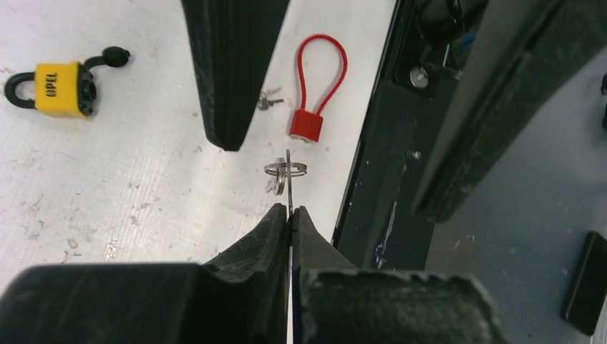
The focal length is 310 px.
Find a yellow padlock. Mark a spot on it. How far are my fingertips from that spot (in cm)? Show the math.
Where the fingertips would meet: at (291, 211), depth ≈ 14.9 cm
Yellow padlock: at (64, 84), depth ≈ 27.0 cm
Ahead = object depth - fingertip depth = 27.0 - 14.9 = 12.1 cm
Right of the fingertips ≈ -20.4 cm
Down from the fingertips ≈ -9.8 cm
Straight-line distance = √(ahead² + right² + down²) = √(12.1² + (-20.4)² + (-9.8)²) = 25.7 cm
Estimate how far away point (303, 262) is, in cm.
7.9
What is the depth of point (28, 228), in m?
0.280
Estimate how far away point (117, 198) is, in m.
0.304
